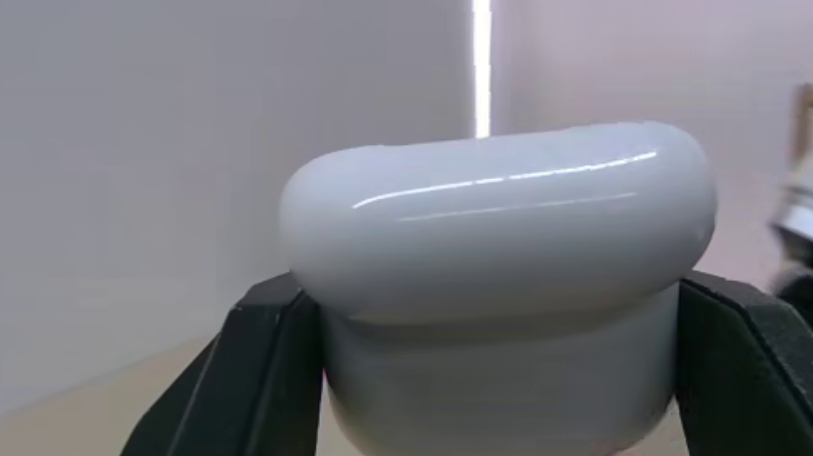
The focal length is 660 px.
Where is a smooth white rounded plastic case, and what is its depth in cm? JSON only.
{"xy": [490, 278], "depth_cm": 7.5}
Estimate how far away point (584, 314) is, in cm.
8.2
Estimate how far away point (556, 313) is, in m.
0.082
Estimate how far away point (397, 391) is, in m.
0.087
